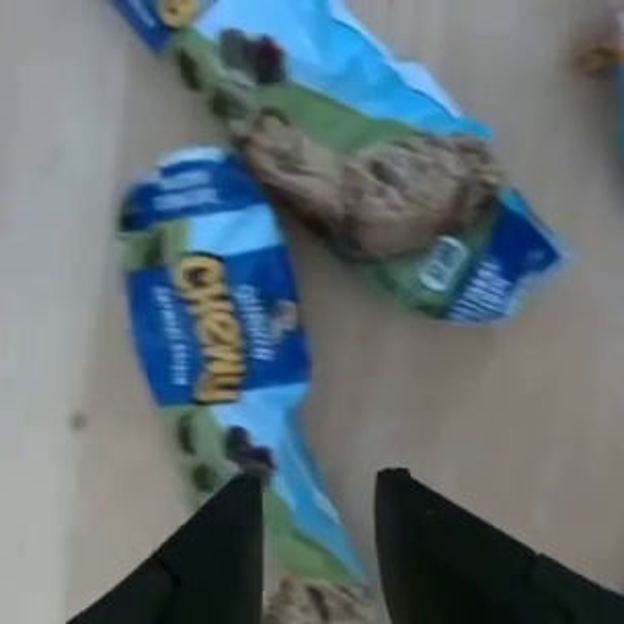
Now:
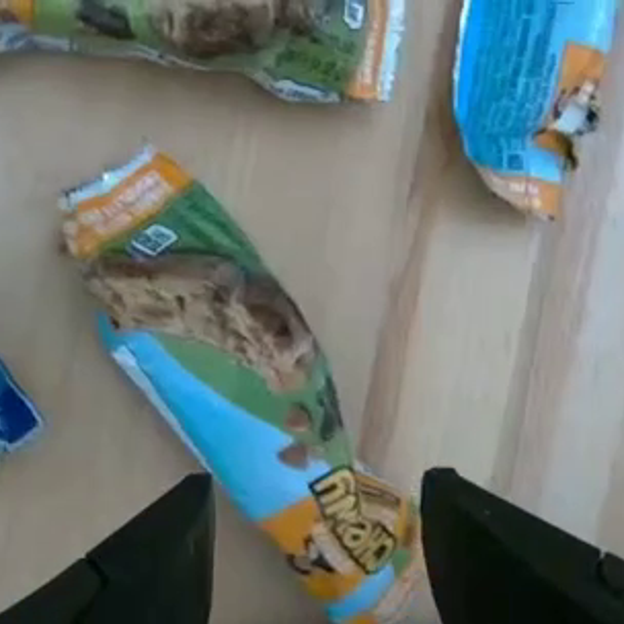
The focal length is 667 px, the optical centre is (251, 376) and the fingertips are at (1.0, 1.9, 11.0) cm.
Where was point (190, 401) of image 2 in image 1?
out of view
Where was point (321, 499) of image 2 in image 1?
out of view
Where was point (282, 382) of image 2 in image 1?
out of view
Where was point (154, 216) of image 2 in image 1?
out of view
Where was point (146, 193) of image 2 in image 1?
out of view
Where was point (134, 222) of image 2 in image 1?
out of view
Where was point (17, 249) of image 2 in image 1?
[525, 71]
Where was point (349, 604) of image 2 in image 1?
out of view
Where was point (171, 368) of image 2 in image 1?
out of view
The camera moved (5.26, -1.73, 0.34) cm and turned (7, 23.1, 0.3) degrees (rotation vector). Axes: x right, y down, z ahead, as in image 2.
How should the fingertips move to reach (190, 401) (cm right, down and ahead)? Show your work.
Same point in image 1: out of view, so can't triangulate
Estimated depth ≈ 15.7 cm
Right of the camera = (x - centre x) · depth / focal length = (190 - 251) · 15.7 / 667 = -1.4 cm
Down from the camera = (y - centre y) · depth / focal length = (401 - 376) · 15.7 / 667 = 0.6 cm
Offset = (right, down, depth) - fingertips = (-1.4, 0.6, 15.7) - (1.0, 1.9, 11.0) = (-2.4, -1.3, 4.7) cm
Between the fingers? no
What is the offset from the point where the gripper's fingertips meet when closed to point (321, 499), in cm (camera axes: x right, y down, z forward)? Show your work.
Same point in image 1: out of view, so can't triangulate
Estimated depth ≈ 16.2 cm
Right of the camera = (x - centre x) · depth / focal length = (321 - 251) · 16.2 / 667 = 1.7 cm
Down from the camera = (y - centre y) · depth / focal length = (499 - 376) · 16.2 / 667 = 3.0 cm
Offset = (right, down, depth) - fingertips = (1.7, 3.0, 16.2) - (1.0, 1.9, 11.0) = (0.7, 1.1, 5.2) cm
Between the fingers? no
